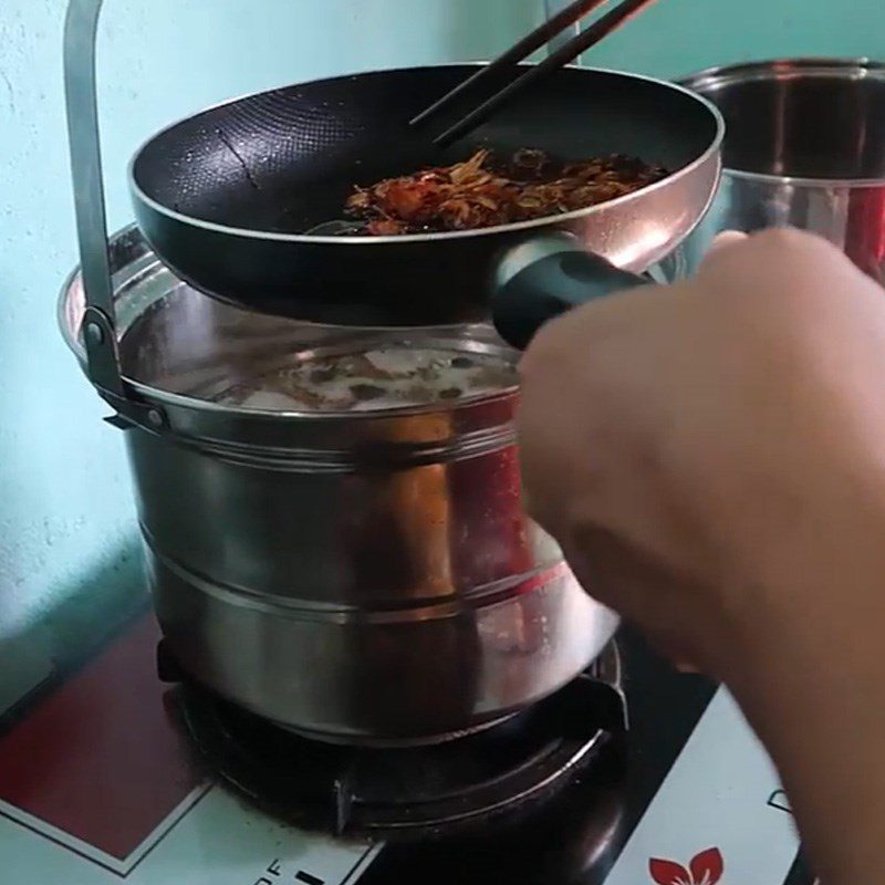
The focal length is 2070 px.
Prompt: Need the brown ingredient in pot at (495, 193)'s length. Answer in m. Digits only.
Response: 0.145

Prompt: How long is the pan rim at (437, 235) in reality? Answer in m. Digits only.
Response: 0.231

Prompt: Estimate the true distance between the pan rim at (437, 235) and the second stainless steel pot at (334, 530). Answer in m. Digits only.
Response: 0.148

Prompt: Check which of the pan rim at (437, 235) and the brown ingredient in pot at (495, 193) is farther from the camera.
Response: brown ingredient in pot

